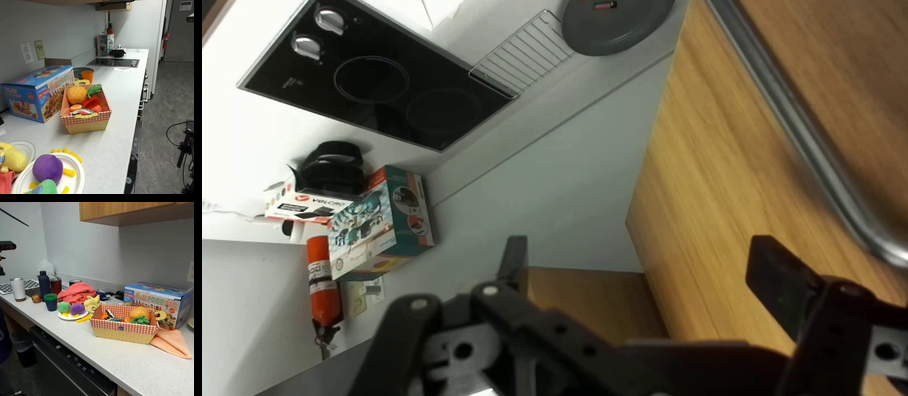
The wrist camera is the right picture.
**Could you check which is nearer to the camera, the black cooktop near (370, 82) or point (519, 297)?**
point (519, 297)

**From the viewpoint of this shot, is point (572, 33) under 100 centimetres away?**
Yep

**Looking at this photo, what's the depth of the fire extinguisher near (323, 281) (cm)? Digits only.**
144.2

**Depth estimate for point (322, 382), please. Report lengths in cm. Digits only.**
43.5

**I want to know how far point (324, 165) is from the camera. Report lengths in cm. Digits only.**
106.6

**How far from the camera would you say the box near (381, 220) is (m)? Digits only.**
1.166

